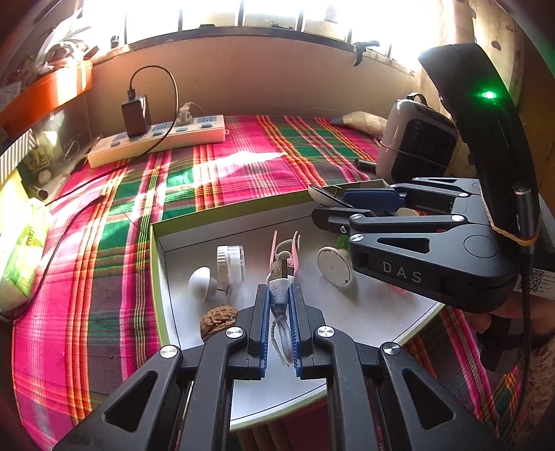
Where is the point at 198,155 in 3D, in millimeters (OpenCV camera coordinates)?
(-113, -115, 276)

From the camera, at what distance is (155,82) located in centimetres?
33.2

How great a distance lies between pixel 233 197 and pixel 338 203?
0.114m

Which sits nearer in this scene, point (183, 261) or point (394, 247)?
point (394, 247)

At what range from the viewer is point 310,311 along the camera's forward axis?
94 millimetres

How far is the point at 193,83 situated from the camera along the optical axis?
368 mm

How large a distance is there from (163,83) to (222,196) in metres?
0.384

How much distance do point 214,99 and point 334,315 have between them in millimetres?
497

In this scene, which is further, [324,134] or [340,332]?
[324,134]

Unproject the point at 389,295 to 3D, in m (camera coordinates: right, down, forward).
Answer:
(0.097, 0.051, 0.161)

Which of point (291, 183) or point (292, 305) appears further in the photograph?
point (291, 183)

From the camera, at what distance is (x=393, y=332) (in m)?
0.139

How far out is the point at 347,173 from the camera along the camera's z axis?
0.278 metres

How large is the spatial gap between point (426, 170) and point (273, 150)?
0.752 ft

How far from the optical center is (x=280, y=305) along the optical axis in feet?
0.366

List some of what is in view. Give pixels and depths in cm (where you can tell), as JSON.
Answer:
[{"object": "plaid cloth", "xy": [104, 215], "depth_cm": 18.6}, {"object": "white USB cable", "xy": [280, 288]}, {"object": "pink clip", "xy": [284, 247], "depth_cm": 16.8}]

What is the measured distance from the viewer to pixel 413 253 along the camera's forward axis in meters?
0.072

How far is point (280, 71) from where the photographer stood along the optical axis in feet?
1.297
